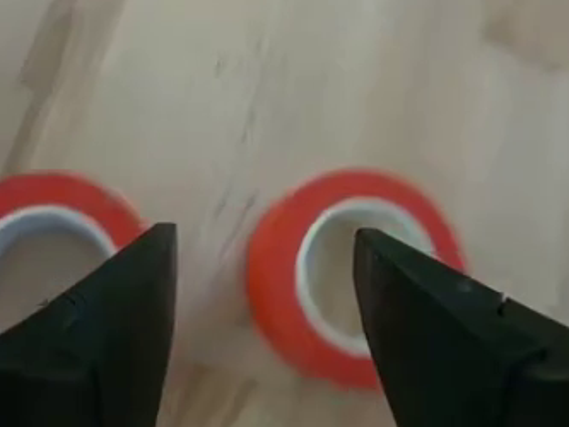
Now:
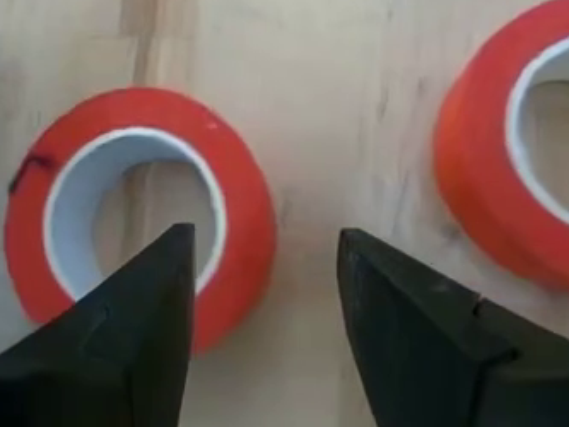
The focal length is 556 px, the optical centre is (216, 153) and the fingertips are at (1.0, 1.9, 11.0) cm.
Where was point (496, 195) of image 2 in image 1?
[280, 304]
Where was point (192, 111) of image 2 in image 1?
[93, 190]
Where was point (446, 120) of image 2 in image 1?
[261, 236]
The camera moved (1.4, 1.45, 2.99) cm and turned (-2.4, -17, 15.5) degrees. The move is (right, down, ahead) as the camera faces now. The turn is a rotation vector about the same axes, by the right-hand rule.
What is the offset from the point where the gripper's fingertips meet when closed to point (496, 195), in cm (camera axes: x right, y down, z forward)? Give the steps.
Match in image 1: (280, 304)
Lens distortion: small
Corrected for the turn = (280, 304) rotated by (2.4, 17, -15.5) degrees = (495, 244)
Parallax in y = 244 - 195 = 49 px
Pixels from centre = 244 - 153 = 91 px
Depth = (focal length * move down - pixels from centre * move ahead) / parallax = (556 * 1.45 - 91 * 2.99) / 49 = (806.2 - 272.09) / 49 = 534.11 / 49 = 10.9 cm
Right of the camera = (x - centre x) * depth / focal length = (496 - 216) * 10.9 / 556 = 5.5 cm
Down from the camera = (y - centre y) * depth / focal length = (195 - 153) * 10.9 / 556 = 0.8 cm
Offset = (right, down, depth) - fingertips = (5.5, 0.8, 10.9) - (1.0, 1.9, 11.0) = (4.5, -1.1, -0.1) cm
Would the fingertips close on that exact spot? maybe
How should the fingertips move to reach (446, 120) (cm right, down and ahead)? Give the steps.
Match in image 1: (261, 236)
Lens distortion: small
Corrected for the turn = (261, 236) rotated by (2.4, 17, -15.5) degrees = (453, 178)
Parallax in y = 178 - 120 = 58 px
Pixels from centre = 178 - 153 = 25 px
Depth = (focal length * move down - pixels from centre * move ahead) / parallax = (556 * 1.45 - 25 * 2.99) / 58 = (806.2 - 74.75) / 58 = 731.45 / 58 = 12.6 cm
Right of the camera = (x - centre x) * depth / focal length = (446 - 216) * 12.6 / 556 = 5.2 cm
Down from the camera = (y - centre y) * depth / focal length = (120 - 153) * 12.6 / 556 = -0.7 cm
Offset = (right, down, depth) - fingertips = (5.2, -0.7, 12.6) - (1.0, 1.9, 11.0) = (4.2, -2.6, 1.6) cm
Would the fingertips close on that exact spot? no
